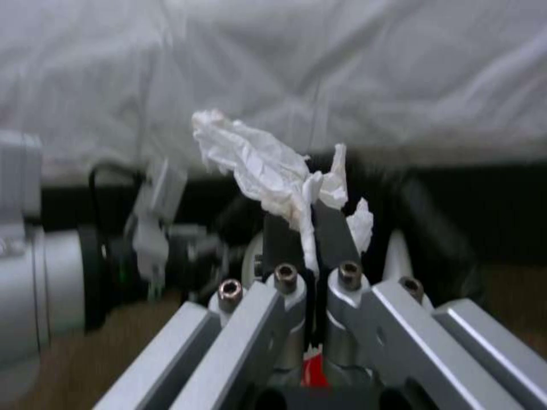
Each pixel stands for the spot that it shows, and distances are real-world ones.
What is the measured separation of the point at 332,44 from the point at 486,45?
0.133m

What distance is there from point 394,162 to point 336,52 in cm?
11.2

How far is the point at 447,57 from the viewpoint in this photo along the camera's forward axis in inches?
9.97

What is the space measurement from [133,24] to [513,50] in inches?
15.91

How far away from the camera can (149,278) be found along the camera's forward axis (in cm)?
25.9

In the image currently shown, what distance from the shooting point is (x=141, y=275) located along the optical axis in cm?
25.5

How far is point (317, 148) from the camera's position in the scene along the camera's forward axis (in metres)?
0.319

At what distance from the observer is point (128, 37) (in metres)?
0.348

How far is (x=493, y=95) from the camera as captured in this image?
25.5 cm

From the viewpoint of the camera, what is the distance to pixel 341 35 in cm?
27.1

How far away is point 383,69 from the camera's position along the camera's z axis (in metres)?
0.272

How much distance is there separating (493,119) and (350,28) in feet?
0.494

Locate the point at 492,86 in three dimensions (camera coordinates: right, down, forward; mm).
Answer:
(197, -79, 252)

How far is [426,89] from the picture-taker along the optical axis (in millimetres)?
267

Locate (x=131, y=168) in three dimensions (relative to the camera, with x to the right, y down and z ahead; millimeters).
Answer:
(-209, -36, 400)

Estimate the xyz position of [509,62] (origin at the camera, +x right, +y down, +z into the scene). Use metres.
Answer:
(0.203, -0.091, 0.242)

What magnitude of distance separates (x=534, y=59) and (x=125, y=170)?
46.8cm

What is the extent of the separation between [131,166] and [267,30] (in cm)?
24.6
